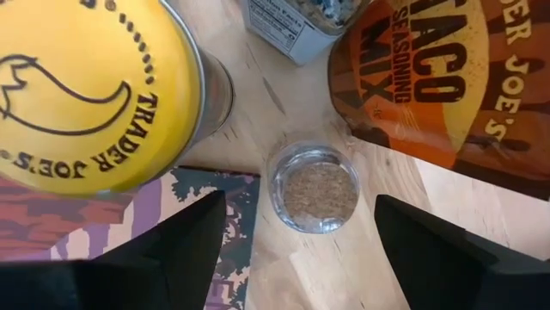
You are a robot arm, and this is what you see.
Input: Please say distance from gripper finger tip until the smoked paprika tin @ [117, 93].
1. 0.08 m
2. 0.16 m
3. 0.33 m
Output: 1. 0.08 m
